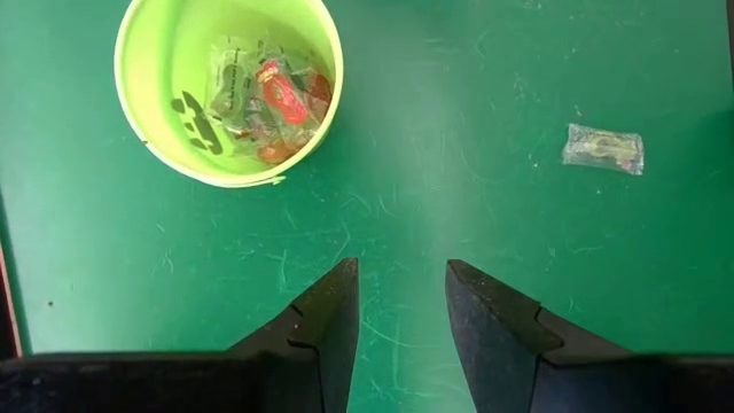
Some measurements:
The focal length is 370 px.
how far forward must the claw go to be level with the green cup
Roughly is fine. ~20 cm
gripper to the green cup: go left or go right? Left
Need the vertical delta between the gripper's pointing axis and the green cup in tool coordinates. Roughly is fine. Up: 9 cm
